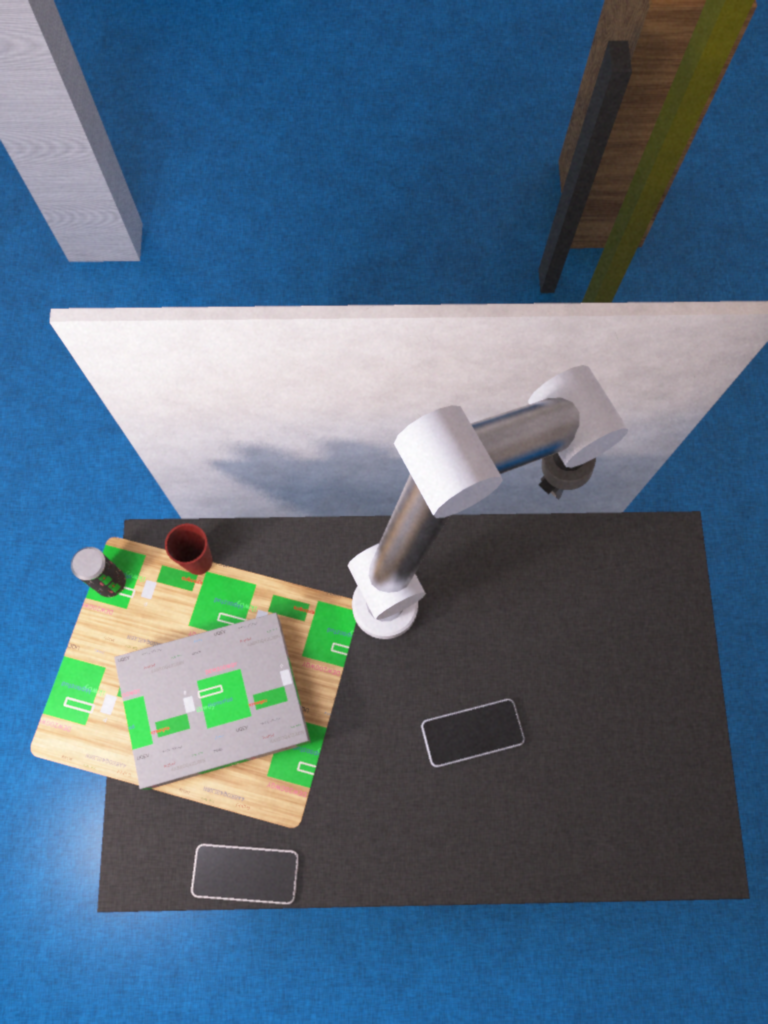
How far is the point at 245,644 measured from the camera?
1.47 metres

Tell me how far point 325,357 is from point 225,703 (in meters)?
0.56

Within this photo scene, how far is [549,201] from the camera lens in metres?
2.57

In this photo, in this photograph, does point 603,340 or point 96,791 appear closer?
point 603,340

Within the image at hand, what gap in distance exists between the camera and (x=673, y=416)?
161.7 cm

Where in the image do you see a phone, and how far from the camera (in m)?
(472, 732), 1.485 m

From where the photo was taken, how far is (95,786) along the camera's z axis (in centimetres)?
209.2

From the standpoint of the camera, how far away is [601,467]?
6.094 ft

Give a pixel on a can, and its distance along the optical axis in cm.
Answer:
(98, 572), 142.9 cm

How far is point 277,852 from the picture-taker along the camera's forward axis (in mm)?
1428

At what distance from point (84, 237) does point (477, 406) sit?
1357 millimetres

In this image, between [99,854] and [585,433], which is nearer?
[585,433]

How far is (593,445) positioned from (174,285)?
171.9cm

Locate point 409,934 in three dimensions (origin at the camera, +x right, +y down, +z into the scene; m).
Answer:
(0.055, 0.915, 2.007)

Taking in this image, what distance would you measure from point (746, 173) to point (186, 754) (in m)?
2.22

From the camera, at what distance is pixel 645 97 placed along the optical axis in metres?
1.99

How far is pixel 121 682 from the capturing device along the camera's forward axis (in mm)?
1454

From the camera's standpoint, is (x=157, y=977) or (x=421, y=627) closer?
(x=421, y=627)

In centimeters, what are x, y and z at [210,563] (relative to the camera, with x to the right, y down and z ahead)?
(-29.0, 8.6, 155.0)
